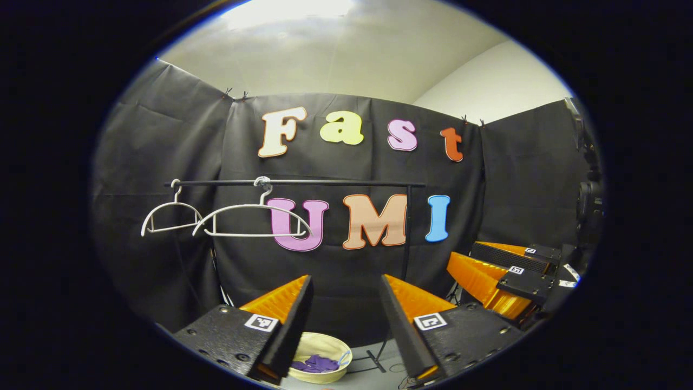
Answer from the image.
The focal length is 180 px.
The straight-line distance between the surface at x=491, y=176 and the black rail at x=325, y=183 is 1.038 m.
Given the surface at x=360, y=71 and the black rail at x=325, y=183, the farther one from the lens is the surface at x=360, y=71.
The depth of the surface at x=491, y=176 is 0.806 m.
